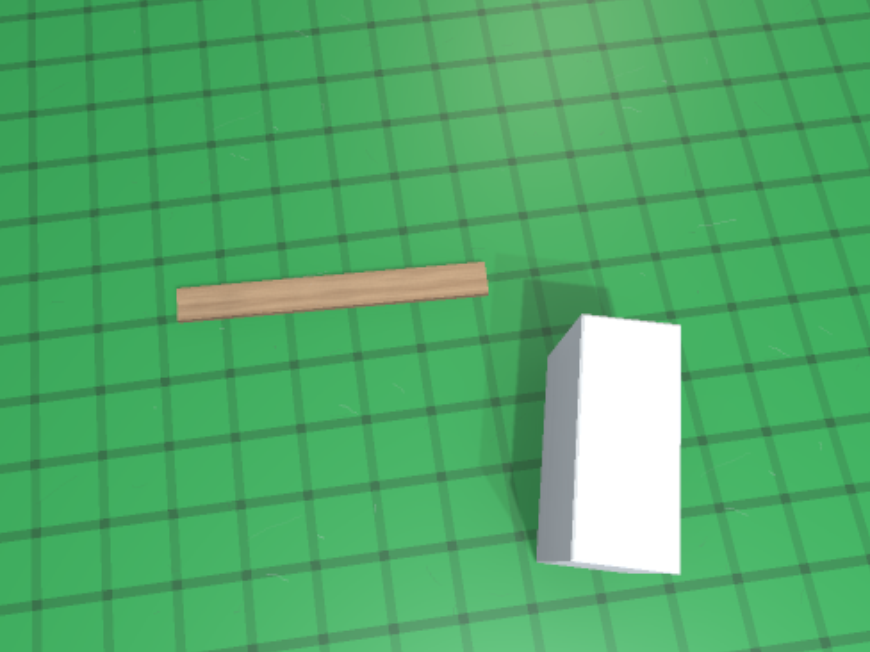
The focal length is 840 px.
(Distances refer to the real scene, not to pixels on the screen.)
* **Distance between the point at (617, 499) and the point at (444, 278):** 10.8 cm
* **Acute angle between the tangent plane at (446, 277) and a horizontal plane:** 0 deg
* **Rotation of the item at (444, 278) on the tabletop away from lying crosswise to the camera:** 6 deg
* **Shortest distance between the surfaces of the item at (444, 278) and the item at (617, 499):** 3.2 cm
